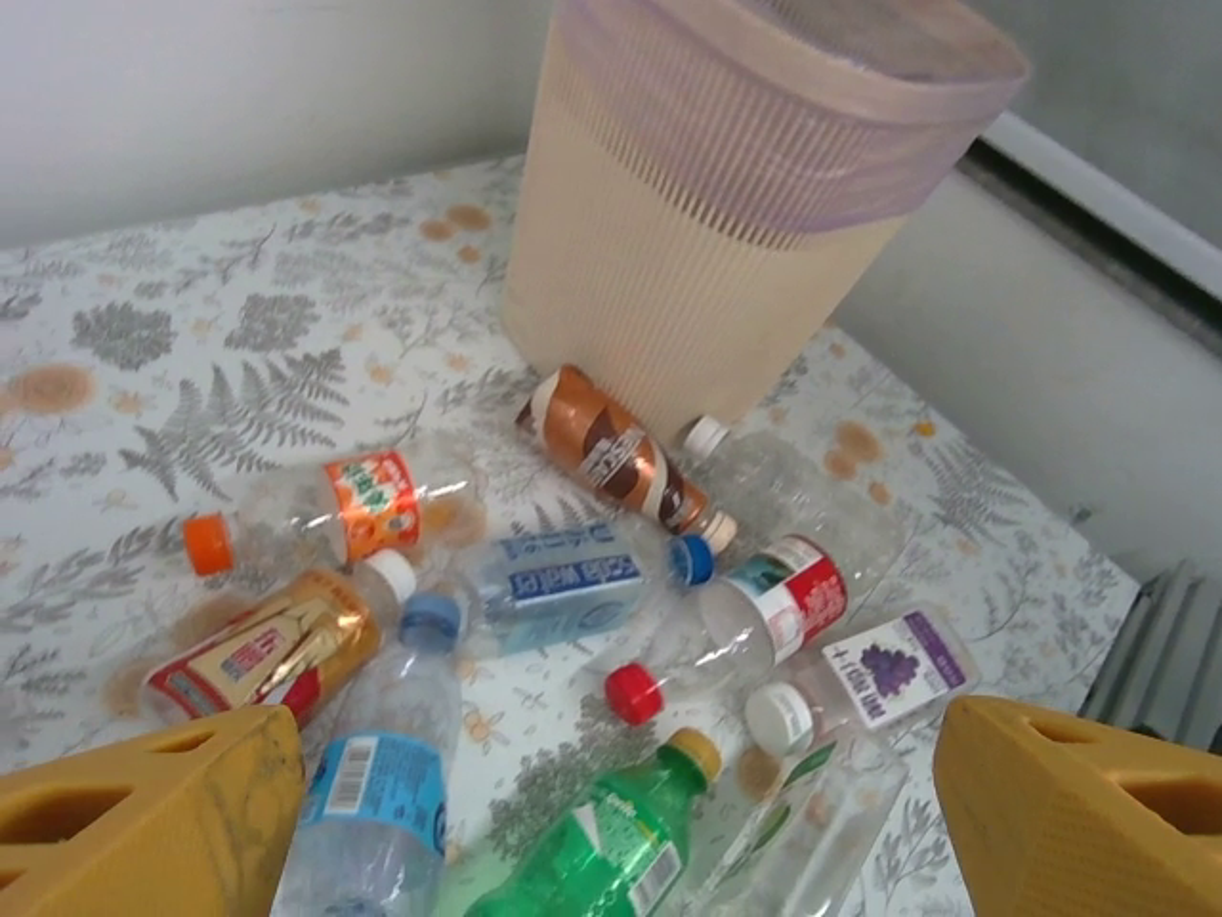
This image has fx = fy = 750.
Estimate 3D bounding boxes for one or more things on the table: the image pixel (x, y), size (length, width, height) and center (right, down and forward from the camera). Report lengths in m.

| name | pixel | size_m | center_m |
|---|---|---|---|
| bottle with purple label | [535, 591] | [0.158, 0.064, 0.060] | [-0.016, 0.073, 0.444] |
| clear bottle red cap | [632, 694] | [0.029, 0.021, 0.037] | [0.010, 0.135, 0.418] |
| clear bottle white cap | [779, 721] | [0.039, 0.022, 0.043] | [0.094, 0.154, 0.435] |

